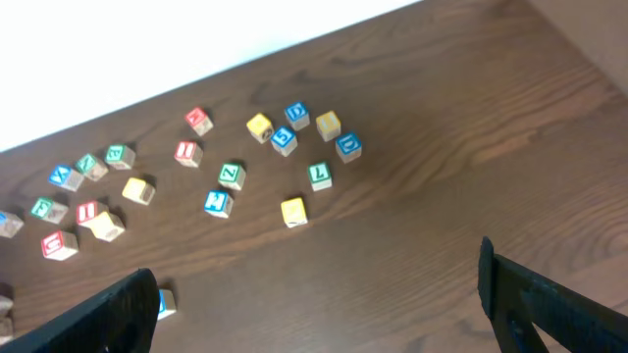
Q1. hmm, the blue-lettered wooden cube at 347,142... left of my hand or right?
A1. right

Q2. Is the yellow cube at 292,207 sitting left or right of the fingertips?
A2. left

Q3. Forward gap along the approach axis between gripper tips and the yellow cube at 292,207 (cm)? Number only.
A3. 32.3

